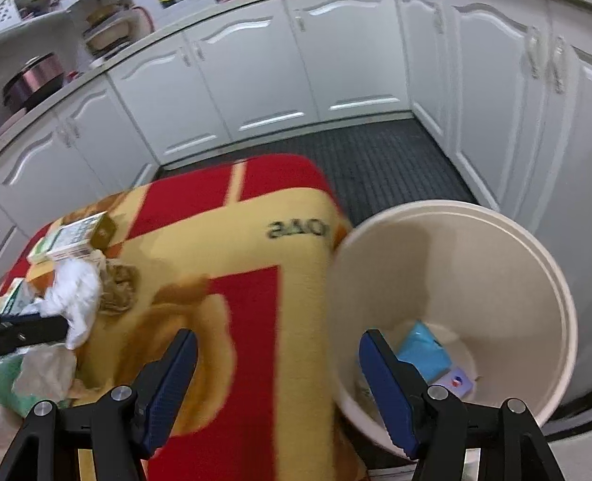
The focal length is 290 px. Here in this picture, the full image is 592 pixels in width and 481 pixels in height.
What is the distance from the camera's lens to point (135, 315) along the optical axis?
0.689 feet

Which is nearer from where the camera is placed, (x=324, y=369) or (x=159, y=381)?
(x=159, y=381)

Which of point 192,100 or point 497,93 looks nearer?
point 497,93

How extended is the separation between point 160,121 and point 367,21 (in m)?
1.120

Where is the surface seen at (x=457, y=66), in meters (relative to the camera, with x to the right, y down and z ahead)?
(0.497, -0.532, 0.667)

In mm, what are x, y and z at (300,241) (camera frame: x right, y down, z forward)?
(4, 1, 222)

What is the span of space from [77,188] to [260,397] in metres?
1.153

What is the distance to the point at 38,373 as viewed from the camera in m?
0.130

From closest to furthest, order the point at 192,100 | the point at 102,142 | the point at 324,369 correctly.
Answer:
the point at 324,369 → the point at 102,142 → the point at 192,100

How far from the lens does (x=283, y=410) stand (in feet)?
0.463

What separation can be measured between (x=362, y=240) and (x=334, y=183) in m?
0.829

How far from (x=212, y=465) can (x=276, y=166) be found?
0.276m

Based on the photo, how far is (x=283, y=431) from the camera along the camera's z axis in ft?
0.433

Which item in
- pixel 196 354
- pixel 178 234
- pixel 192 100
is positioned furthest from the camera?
pixel 192 100

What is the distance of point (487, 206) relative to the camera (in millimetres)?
727

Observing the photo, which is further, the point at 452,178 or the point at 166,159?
the point at 166,159

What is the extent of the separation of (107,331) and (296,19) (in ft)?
4.217

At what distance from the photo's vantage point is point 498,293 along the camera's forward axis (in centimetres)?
30.3

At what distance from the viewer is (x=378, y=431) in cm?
16.9

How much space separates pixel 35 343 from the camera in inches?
4.89

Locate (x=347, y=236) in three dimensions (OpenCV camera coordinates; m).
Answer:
(0.055, -0.005, 0.310)

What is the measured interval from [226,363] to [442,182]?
1025 mm

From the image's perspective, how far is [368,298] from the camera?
360 mm
